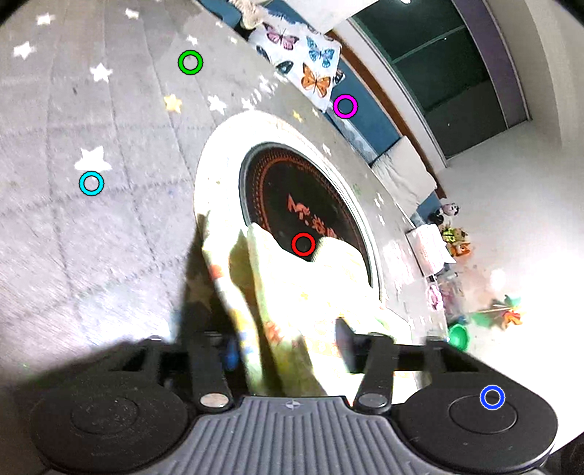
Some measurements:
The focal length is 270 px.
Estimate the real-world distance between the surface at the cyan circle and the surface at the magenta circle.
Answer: 187.8 cm
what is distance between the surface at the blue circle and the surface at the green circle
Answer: 36.0 cm
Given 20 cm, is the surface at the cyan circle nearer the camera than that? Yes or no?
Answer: yes
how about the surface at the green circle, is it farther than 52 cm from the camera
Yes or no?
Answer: no
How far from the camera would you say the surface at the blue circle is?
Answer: 4.9 cm
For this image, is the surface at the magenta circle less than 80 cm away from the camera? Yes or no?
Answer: no
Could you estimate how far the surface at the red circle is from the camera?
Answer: 27.2 cm
